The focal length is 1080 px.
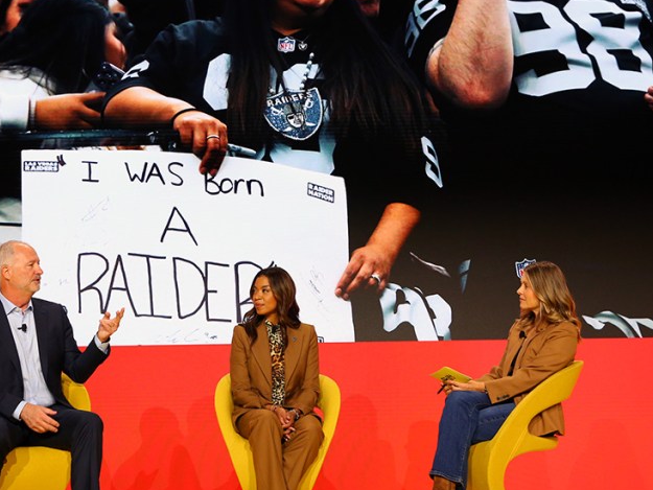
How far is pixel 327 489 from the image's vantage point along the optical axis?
4.74m

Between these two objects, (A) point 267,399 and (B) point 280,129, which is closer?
(A) point 267,399

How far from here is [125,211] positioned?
487 cm

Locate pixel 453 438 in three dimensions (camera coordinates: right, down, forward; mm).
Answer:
(443, 672, 3771)

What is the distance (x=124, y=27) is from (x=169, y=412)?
1790 mm

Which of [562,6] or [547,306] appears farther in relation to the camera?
[562,6]

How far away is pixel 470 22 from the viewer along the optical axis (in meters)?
5.04

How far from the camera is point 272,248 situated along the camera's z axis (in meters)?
4.89

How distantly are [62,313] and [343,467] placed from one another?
1520 millimetres

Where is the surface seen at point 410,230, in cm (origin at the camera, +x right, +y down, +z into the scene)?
(38, -7, 488)

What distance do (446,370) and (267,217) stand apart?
1.18 meters

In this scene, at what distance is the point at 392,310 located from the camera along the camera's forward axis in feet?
15.9

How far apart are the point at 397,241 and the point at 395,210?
143mm

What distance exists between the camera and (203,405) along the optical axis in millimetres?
4794

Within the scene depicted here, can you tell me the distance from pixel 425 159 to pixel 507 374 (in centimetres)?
131

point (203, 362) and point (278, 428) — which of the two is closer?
point (278, 428)

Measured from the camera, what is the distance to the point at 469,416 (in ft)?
12.4

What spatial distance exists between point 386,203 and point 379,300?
44 cm

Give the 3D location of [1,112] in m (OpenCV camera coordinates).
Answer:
(-1.49, -0.61, 4.90)

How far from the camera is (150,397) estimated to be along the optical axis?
15.7 ft

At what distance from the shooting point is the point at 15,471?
3595mm
